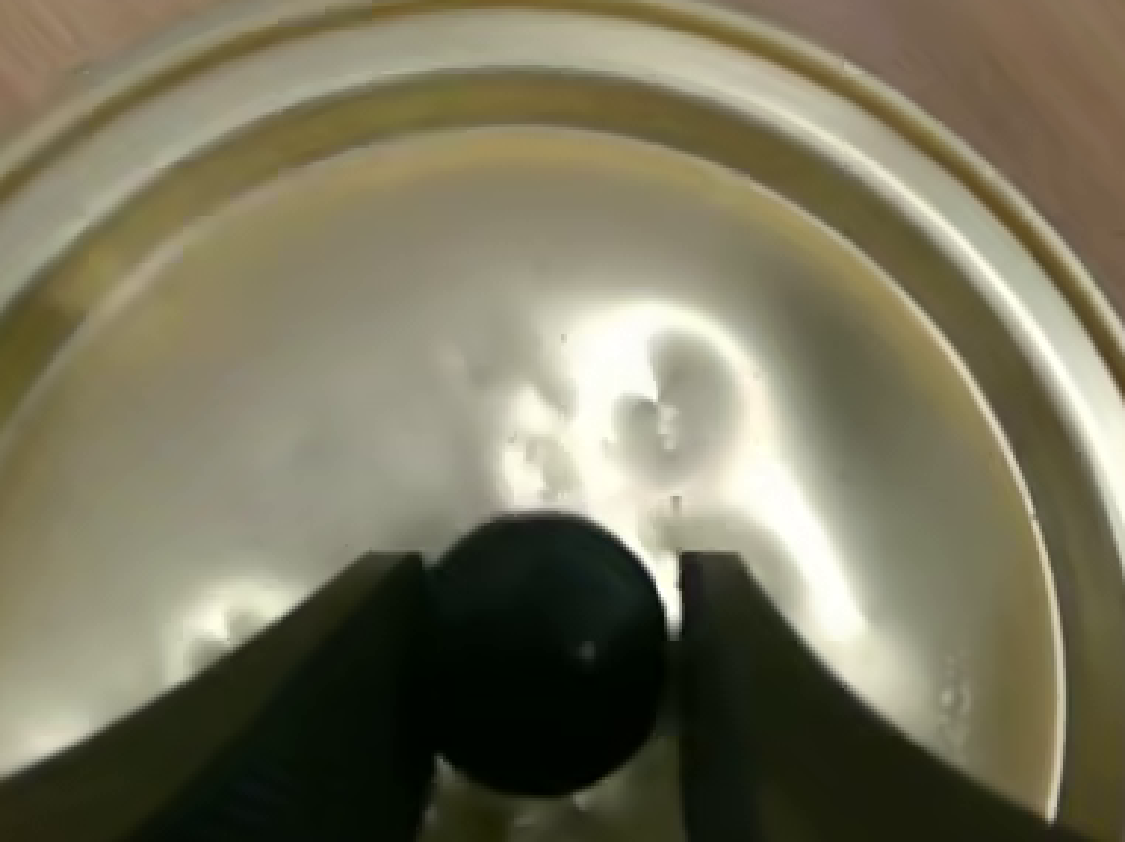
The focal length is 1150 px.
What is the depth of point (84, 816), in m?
0.066
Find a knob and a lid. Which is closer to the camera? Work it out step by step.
Knob: pixel (553, 621), depth ≈ 11.6 cm
Lid: pixel (686, 344), depth ≈ 14.3 cm
Depths: 11.6 < 14.3
Closer to the camera: knob
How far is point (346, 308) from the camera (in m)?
0.136
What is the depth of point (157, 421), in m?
0.132
